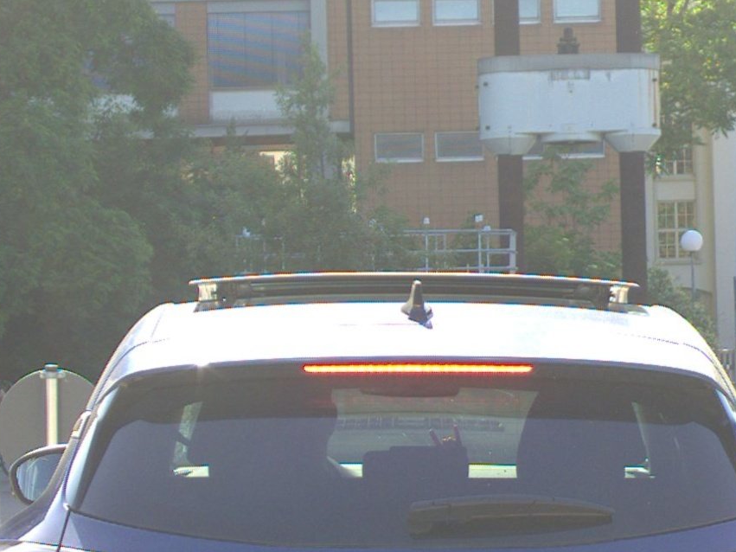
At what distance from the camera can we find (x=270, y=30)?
3147 inches

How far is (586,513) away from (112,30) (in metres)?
50.6

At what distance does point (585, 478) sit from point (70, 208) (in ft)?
162

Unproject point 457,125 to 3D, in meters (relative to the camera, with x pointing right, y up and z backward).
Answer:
(2.39, 4.01, -79.66)

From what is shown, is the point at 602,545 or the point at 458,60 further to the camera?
the point at 458,60

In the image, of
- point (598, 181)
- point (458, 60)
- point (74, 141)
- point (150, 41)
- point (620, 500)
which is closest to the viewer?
point (620, 500)

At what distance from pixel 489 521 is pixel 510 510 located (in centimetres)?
4

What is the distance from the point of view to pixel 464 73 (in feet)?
261

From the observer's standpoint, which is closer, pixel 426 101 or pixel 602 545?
pixel 602 545

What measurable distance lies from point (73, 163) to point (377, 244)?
510 inches

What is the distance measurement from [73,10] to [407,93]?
25867 mm

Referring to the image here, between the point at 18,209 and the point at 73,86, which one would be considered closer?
the point at 73,86

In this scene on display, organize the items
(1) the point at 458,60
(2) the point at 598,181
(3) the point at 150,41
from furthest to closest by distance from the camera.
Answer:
(1) the point at 458,60
(2) the point at 598,181
(3) the point at 150,41

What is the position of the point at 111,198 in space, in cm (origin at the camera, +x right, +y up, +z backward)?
(-472, 141, -5497)

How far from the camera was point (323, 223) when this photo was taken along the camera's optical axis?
41306 mm

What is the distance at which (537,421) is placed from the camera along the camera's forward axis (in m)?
5.03

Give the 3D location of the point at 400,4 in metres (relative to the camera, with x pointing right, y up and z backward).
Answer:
(0.88, 7.23, -79.81)

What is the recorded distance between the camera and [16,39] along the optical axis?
2121 inches

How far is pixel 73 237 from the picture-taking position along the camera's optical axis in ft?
175

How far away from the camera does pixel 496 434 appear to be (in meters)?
5.07

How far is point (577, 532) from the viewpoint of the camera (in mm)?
4891

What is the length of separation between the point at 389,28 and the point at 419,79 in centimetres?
156

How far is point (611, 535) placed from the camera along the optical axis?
201 inches
